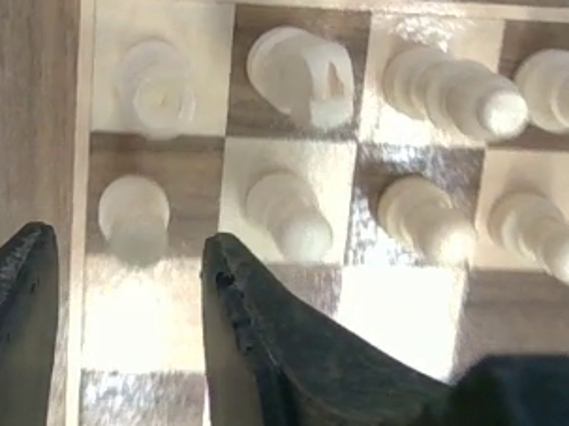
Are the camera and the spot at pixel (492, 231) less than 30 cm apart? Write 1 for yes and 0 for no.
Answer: 1
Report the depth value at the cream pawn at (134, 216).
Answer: Its depth is about 18.4 cm.
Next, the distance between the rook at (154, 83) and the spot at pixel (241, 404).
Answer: Just about 9.9 cm.
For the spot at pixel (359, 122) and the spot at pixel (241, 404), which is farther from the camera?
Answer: The spot at pixel (359, 122) is further.
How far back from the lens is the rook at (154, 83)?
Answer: 17.2 cm from the camera.
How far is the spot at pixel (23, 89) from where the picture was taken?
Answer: I'd say 17.2 cm.
